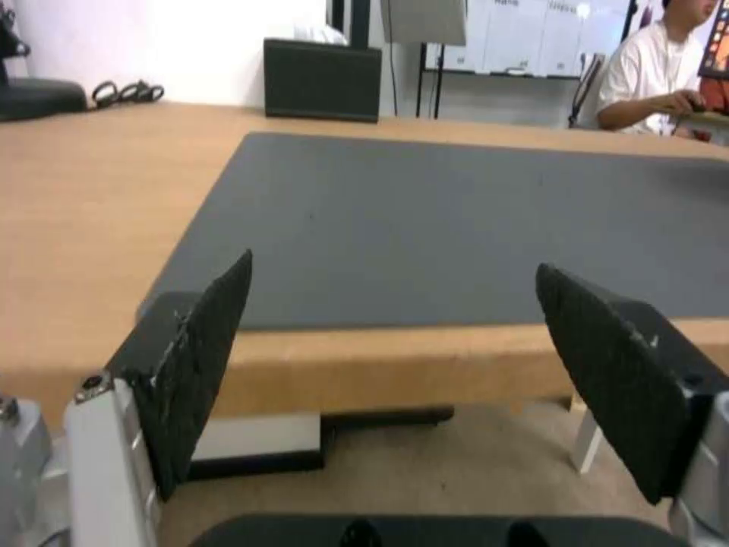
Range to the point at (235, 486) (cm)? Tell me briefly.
101.6 cm.

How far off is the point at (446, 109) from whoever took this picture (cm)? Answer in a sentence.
Its depth is about 305.7 cm.

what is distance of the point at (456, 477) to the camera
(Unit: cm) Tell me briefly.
Maybe 109.0 cm.

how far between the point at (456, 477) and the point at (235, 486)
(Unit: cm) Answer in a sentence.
That's roughly 63.6 cm.

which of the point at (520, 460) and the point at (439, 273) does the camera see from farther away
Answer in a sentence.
The point at (520, 460) is further.

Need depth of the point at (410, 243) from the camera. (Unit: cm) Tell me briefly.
26.8 cm, roughly.

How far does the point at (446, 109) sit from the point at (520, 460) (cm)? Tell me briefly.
Close to 240.9 cm.

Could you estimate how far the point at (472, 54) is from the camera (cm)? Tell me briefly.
Maybe 277.0 cm.

